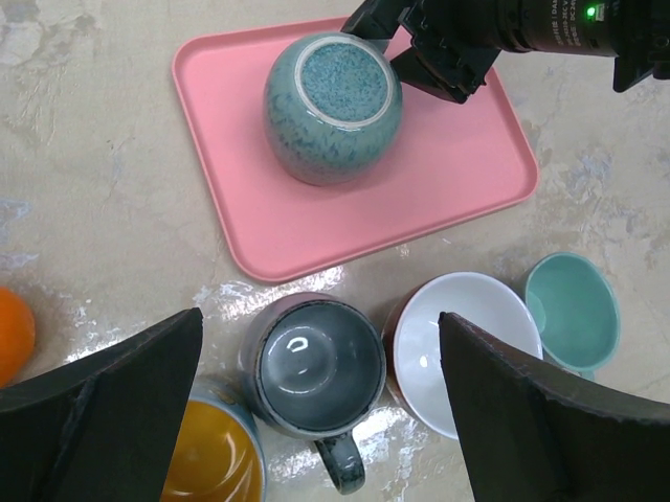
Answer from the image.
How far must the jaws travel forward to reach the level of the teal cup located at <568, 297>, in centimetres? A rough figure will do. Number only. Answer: 13
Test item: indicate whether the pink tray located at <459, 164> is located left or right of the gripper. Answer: right
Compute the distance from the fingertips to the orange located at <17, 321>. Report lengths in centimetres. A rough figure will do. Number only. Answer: 21
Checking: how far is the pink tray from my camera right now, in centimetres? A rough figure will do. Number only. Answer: 39
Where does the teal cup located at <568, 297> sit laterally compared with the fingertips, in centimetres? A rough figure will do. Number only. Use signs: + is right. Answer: +21
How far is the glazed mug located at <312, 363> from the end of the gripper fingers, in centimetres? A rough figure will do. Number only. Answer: 17
